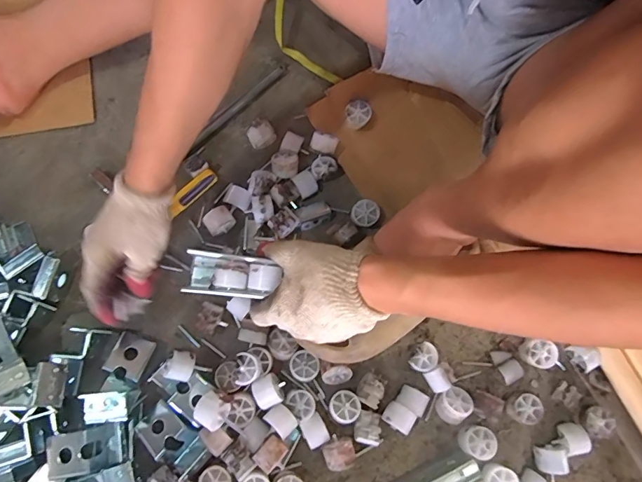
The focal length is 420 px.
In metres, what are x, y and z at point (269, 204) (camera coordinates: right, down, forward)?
(-0.066, -0.047, 0.529)

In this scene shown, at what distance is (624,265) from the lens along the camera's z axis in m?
0.274

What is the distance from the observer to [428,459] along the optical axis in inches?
19.90

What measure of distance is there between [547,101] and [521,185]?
0.190 ft

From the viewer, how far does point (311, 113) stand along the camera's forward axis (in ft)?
1.955

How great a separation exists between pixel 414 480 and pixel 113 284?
0.394 metres

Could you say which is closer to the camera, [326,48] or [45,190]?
[45,190]

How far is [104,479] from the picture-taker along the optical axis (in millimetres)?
431

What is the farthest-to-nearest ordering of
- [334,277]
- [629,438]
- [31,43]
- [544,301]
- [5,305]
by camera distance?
[629,438], [31,43], [5,305], [334,277], [544,301]

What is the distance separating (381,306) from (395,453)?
0.795 ft

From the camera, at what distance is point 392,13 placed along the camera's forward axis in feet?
1.638

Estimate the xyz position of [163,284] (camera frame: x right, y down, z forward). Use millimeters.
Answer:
(-200, 55, 517)

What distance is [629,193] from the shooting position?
22.0 centimetres

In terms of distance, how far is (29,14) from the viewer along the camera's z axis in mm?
505

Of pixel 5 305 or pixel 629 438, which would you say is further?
pixel 629 438

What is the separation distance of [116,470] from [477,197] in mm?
450

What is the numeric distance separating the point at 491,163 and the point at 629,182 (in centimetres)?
13.5

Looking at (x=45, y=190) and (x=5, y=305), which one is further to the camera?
(x=45, y=190)

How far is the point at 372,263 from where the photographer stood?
36.5 cm

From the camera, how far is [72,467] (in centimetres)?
42.7

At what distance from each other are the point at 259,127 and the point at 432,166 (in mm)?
239

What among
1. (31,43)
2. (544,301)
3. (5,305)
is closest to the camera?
(544,301)

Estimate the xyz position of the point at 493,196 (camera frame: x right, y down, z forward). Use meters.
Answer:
(0.129, -0.034, 0.332)
